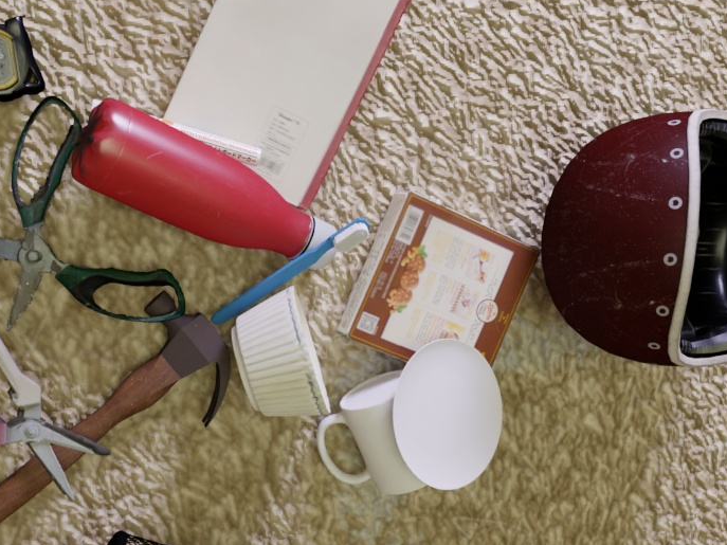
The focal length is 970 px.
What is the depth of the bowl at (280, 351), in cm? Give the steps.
Edges: (280, 291), (318, 416)
Actual size parallel to the image plane: about 11.4 cm
Apparent size = sqrt((318 - 280)^2 + (416 - 291)^2) = 131 px
Depth = focal length * actual size / apparent size = 970 * 11.4 / 131 = 84.4 cm
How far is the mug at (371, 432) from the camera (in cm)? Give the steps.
Edges: (376, 376), (401, 494)
Actual size parallel to the image plane: about 11.2 cm
Apparent size = sqrt((401 - 376)^2 + (494 - 376)^2) = 121 px
Depth = focal length * actual size / apparent size = 970 * 11.2 / 121 = 89.8 cm
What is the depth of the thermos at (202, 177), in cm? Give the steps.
Edges: (83, 129), (326, 239)
Actual size parallel to the image plane: about 22.3 cm
Apparent size = sqrt((326 - 83)^2 + (239 - 129)^2) = 267 px
Depth = focal length * actual size / apparent size = 970 * 22.3 / 267 = 81.0 cm
